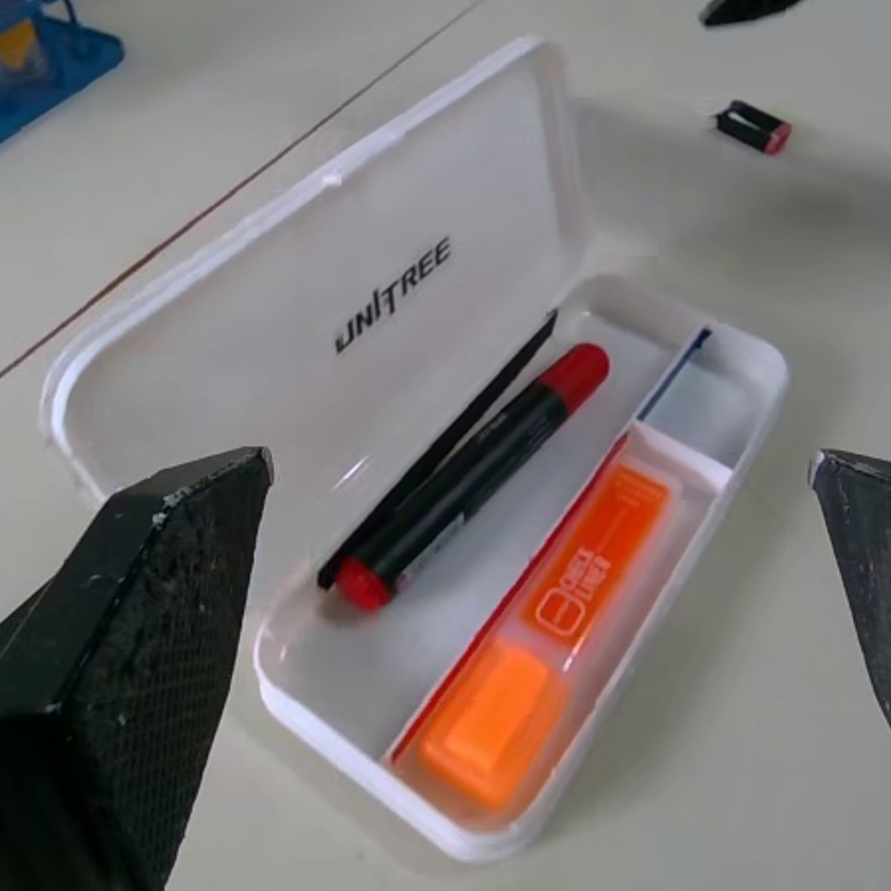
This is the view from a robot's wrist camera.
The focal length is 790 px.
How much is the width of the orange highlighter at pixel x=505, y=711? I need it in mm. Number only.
35

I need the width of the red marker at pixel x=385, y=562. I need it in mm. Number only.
17

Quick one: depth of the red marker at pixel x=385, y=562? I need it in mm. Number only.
223

